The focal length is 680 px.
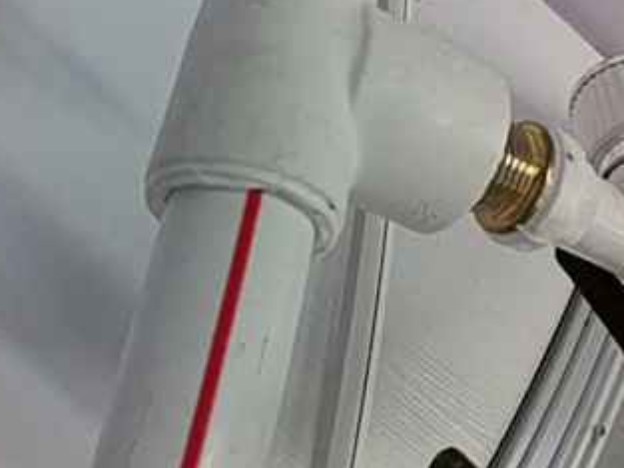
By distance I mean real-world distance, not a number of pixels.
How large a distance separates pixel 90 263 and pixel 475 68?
40.9 cm

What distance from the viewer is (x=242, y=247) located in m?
0.100

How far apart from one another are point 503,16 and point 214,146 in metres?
0.721

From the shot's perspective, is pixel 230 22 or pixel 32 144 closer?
pixel 230 22

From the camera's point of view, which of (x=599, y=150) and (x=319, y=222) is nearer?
(x=319, y=222)

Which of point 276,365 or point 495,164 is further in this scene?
point 495,164

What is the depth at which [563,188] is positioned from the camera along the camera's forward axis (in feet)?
0.443

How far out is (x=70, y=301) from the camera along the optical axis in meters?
0.466

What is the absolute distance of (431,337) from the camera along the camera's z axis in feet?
1.873

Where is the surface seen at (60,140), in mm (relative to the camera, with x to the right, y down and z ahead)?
(-195, -71, 499)

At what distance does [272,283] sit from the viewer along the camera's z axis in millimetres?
101

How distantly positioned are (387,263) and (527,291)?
15.9 cm

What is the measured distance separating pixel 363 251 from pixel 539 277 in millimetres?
193

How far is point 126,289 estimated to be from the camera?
48.6 cm

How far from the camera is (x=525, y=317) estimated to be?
61.6 cm

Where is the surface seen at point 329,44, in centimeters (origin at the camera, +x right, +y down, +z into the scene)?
(0.3, -3.2, 11.3)

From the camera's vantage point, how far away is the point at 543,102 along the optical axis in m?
0.719

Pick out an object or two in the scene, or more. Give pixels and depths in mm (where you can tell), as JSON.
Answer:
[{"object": "tee socket", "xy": [329, 74], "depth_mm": 111}, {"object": "white faucet", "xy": [601, 214], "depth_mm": 141}, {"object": "brass thread", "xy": [515, 176]}]
